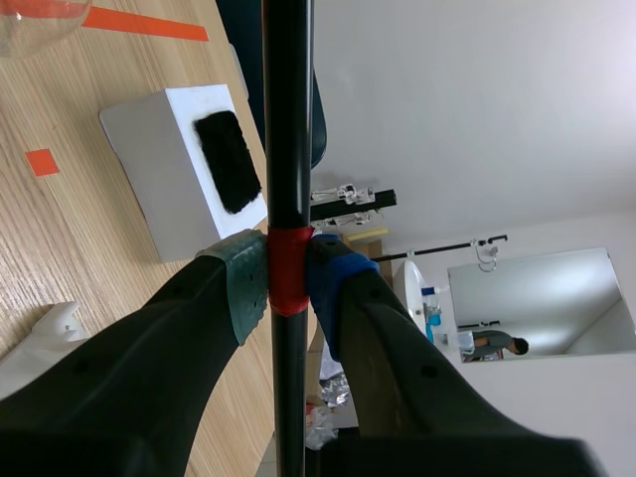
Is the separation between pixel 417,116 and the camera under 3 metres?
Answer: yes
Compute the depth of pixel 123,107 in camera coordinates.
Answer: 34.1 centimetres
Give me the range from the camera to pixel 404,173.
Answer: 216.7 centimetres
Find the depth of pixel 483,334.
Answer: 272.9 centimetres
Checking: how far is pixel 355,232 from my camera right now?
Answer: 276.1 centimetres
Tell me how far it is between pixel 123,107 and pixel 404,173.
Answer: 194.5 centimetres
